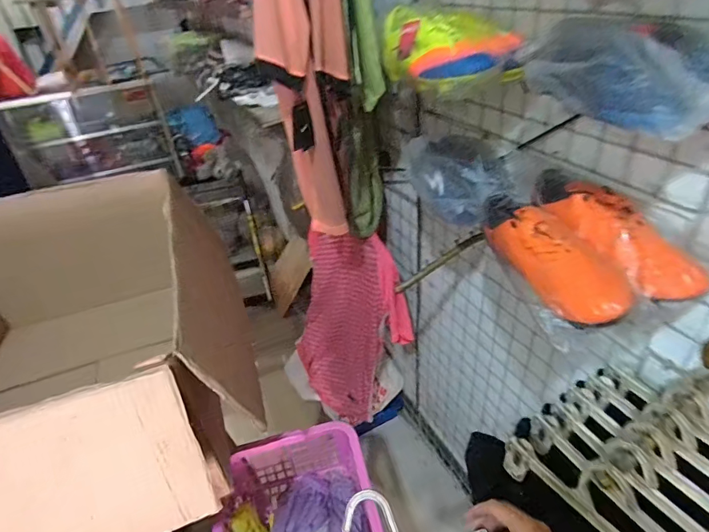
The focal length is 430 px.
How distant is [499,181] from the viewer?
0.730 m

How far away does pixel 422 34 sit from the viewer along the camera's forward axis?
0.641 m

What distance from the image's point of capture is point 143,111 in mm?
2425

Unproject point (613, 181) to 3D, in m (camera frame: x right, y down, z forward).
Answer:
(0.367, -0.119, 0.604)

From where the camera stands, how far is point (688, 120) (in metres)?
0.382

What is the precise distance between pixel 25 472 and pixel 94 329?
450 millimetres

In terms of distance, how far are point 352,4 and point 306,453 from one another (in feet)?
3.044

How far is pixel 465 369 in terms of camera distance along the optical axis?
46.48 inches

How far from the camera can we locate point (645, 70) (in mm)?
394

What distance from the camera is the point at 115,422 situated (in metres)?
0.520

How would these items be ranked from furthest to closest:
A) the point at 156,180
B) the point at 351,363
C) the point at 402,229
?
the point at 351,363 > the point at 402,229 > the point at 156,180

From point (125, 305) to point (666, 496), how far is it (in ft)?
3.313

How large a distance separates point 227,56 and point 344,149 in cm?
115.9

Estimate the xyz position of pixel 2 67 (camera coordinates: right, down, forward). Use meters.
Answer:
(-1.777, -0.999, 2.150)

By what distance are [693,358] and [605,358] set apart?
0.143 meters

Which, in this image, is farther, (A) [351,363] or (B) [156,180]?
(A) [351,363]

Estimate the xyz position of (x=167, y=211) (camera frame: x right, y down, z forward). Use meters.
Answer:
(-0.383, -0.112, 0.874)

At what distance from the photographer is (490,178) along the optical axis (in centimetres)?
74.1

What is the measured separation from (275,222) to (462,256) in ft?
6.148

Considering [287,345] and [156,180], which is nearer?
[156,180]

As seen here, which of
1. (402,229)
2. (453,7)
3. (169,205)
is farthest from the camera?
(402,229)

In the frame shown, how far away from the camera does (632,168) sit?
0.577m

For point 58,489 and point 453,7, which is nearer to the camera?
point 58,489
